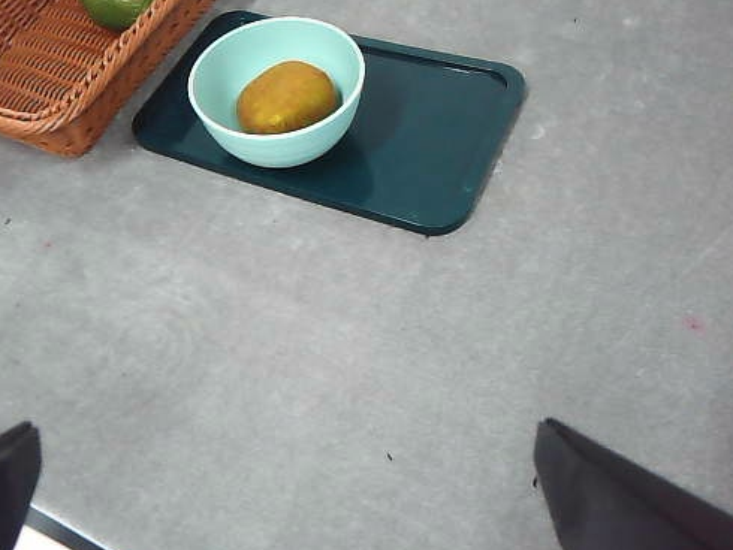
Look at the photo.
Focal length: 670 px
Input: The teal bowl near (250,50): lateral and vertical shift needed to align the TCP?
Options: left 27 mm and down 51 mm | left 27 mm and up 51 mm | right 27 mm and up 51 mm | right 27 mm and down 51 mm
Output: left 27 mm and up 51 mm
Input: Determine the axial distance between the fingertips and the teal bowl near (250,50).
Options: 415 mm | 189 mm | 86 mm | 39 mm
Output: 415 mm
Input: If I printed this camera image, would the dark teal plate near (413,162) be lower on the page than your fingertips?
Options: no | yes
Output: no
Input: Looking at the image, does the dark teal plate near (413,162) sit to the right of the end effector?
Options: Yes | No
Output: Yes
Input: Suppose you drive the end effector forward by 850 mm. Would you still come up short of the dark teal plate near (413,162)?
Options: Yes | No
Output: No
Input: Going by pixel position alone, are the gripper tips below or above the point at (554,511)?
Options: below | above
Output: above
